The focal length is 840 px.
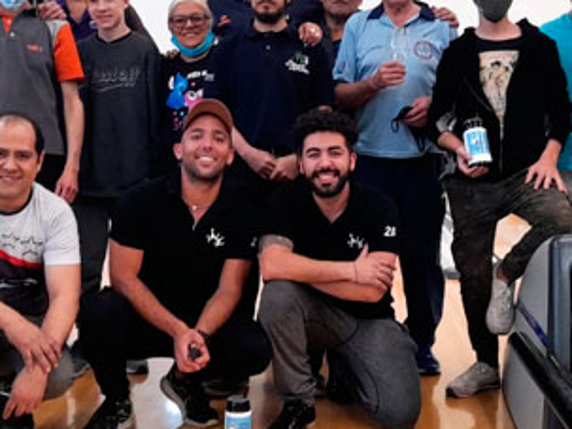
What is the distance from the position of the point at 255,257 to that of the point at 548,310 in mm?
900

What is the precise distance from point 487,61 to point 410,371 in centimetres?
104

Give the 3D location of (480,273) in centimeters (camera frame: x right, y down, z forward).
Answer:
(66, 20, 288)

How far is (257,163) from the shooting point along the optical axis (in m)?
2.83

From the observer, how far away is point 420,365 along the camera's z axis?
3.19m

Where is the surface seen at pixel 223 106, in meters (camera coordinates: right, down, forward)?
(-0.19, -0.33, 2.60)

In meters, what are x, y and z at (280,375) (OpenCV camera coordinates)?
(-0.02, 0.49, 2.62)

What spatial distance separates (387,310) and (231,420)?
0.65 metres

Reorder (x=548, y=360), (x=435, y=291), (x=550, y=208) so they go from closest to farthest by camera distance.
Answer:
(x=548, y=360), (x=550, y=208), (x=435, y=291)

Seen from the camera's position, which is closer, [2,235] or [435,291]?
[2,235]

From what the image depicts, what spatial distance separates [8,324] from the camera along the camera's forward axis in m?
2.27

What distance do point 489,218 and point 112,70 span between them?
1.41 meters

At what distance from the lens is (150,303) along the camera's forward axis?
2.55m

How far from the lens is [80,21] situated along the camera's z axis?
131 inches

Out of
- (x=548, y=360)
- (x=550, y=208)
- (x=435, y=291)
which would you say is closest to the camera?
(x=548, y=360)

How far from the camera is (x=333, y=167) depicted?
8.42 ft

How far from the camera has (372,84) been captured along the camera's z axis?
2.93 metres

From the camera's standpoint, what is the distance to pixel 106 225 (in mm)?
3128

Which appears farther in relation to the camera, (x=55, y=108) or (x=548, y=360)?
(x=55, y=108)

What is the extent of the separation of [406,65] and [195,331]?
49.0 inches

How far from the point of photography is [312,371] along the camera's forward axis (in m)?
2.94

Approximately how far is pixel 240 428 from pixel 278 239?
57 cm
